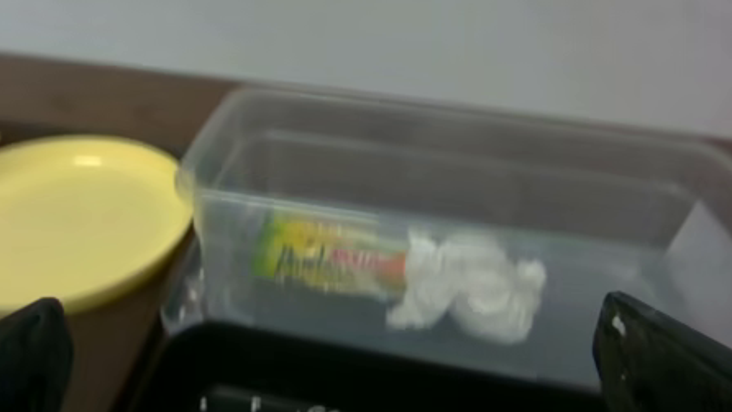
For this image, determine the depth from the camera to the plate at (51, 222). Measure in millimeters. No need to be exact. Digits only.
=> 372
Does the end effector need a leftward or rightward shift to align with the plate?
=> left
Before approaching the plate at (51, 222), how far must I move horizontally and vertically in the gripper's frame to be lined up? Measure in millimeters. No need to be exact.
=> left by 191 and down by 130
